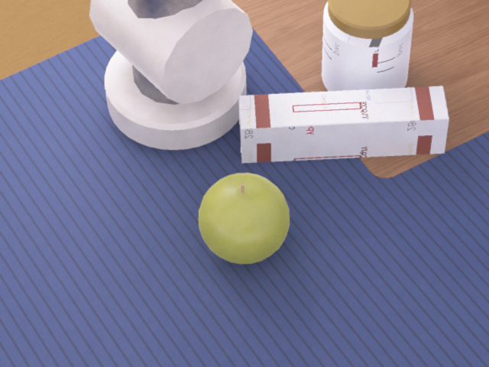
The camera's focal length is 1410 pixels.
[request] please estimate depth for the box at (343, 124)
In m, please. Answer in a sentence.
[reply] From the look of it, the box at (343, 124) is 1.2 metres from the camera.
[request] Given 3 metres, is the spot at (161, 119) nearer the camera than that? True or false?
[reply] true
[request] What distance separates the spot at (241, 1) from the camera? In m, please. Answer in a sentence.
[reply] From the look of it, the spot at (241, 1) is 1.4 metres from the camera.
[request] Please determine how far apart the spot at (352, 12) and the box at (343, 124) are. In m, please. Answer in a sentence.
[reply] Taking depth into account, the spot at (352, 12) and the box at (343, 124) are 0.1 metres apart.
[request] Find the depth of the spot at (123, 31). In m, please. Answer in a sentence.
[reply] The camera sees the spot at (123, 31) at a depth of 1.2 metres.
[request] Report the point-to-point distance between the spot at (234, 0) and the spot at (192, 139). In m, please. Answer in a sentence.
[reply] The distance from the spot at (234, 0) to the spot at (192, 139) is 0.2 metres.
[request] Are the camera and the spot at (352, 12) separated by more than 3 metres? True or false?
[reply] false
